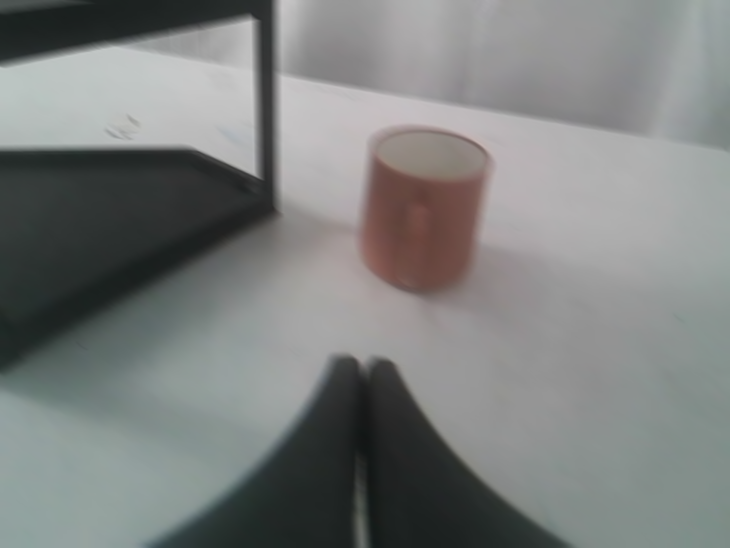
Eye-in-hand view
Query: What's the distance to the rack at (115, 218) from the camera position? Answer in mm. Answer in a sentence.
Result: Its depth is about 423 mm.
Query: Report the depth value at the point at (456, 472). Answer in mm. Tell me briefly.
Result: Roughly 77 mm.
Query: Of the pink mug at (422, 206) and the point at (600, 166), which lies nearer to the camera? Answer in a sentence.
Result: Pretty sure it's the pink mug at (422, 206).
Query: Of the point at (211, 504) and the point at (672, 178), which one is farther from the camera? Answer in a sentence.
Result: The point at (672, 178) is the farther one.
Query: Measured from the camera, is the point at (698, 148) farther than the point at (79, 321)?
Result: Yes
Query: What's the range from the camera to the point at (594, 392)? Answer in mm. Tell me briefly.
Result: 336 mm or so.
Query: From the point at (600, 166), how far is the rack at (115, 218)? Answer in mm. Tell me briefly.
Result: ~475 mm
